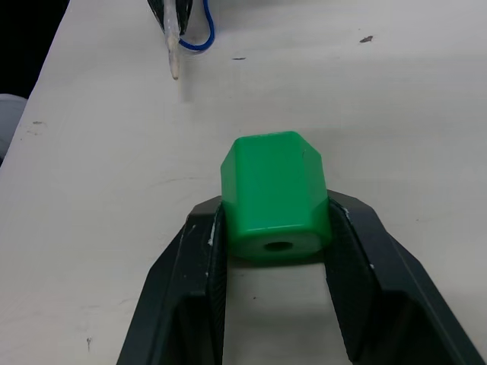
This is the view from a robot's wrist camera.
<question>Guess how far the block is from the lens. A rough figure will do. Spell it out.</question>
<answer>eight centimetres</answer>
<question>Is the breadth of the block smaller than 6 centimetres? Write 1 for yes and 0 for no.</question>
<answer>1</answer>
